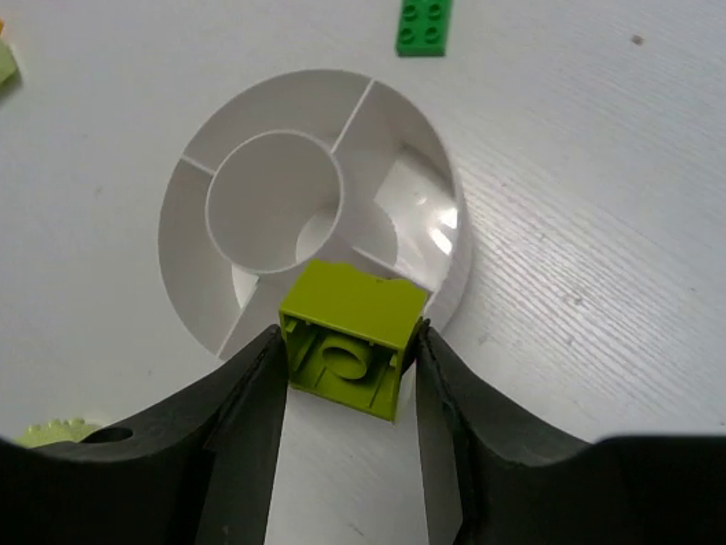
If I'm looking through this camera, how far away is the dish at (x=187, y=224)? 11.1 in.
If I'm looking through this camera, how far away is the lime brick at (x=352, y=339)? 5.5 in.
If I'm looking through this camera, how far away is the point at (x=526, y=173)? 12.3 in.
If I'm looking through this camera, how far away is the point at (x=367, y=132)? 10.3 in.
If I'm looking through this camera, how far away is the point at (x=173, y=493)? 2.4 in.
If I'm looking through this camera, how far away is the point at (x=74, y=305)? 15.3 in.
